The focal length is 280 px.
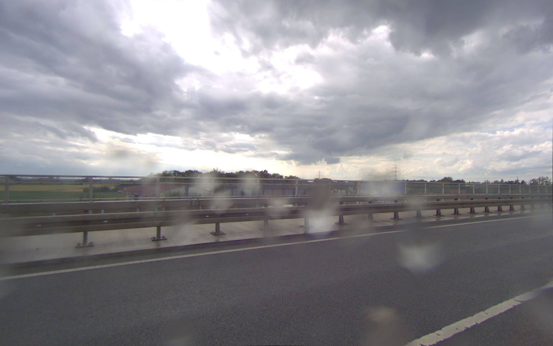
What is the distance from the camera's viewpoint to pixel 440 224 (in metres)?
9.12

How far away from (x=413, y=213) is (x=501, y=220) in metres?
3.15

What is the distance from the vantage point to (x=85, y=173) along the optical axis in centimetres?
818

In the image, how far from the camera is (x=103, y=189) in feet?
27.6

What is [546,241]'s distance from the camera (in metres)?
6.96

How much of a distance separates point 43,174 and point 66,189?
2.13 ft

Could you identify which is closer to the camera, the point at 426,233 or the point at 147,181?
the point at 426,233

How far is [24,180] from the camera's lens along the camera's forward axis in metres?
7.53

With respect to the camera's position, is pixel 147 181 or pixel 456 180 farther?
pixel 456 180

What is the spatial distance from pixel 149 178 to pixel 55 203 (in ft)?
12.7

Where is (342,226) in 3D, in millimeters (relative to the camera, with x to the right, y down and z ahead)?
(1812, 1381, 7992)

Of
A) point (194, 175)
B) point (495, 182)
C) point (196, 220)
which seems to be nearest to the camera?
point (196, 220)

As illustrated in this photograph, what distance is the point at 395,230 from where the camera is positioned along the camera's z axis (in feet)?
25.8

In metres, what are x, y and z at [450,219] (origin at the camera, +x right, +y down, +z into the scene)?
(6.18, 1.54, 10.22)

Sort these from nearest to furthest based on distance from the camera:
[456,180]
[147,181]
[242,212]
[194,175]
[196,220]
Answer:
[196,220], [242,212], [147,181], [194,175], [456,180]

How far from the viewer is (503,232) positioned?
311 inches

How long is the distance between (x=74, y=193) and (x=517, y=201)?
800 inches

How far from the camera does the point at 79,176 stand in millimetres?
8047

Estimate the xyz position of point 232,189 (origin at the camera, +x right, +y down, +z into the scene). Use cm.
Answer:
(-786, 233, 4860)

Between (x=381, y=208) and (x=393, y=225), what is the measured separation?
837 millimetres

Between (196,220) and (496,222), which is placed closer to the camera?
(196,220)

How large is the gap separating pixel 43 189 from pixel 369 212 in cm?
964

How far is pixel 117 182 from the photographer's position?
8599 mm
